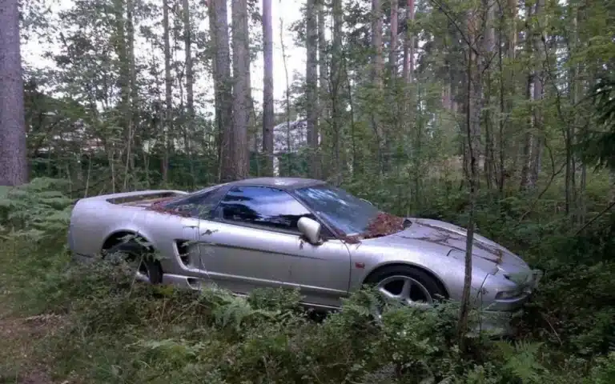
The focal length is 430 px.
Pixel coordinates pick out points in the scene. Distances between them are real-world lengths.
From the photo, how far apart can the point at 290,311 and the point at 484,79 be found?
6.24 metres

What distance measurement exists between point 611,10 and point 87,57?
29.8ft

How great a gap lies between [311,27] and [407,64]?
13700 mm

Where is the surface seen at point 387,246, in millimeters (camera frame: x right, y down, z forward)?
(742, 511, 4047)

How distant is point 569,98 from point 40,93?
1275 centimetres

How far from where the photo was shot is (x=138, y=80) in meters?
9.93

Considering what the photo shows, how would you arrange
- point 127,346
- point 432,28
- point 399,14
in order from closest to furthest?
point 127,346 → point 432,28 → point 399,14

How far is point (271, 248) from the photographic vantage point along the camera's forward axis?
4.32m

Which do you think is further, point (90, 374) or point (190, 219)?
point (190, 219)

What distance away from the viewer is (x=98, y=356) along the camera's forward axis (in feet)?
11.4

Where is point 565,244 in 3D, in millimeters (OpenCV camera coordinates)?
(2682, 545, 4516)

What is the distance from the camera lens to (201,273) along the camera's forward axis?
461cm

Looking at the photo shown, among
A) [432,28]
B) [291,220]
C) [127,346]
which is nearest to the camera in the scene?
[127,346]

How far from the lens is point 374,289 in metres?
3.71

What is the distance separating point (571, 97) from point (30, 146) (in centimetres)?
1250

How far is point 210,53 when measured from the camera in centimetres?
1066

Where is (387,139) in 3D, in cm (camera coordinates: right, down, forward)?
(184, -121, 1002)

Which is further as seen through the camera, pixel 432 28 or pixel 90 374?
pixel 432 28

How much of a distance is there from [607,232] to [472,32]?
2.32 meters

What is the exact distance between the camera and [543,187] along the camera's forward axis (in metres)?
8.48

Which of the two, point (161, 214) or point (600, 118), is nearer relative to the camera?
point (600, 118)

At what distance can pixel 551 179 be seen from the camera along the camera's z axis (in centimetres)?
687

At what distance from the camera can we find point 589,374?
282 centimetres
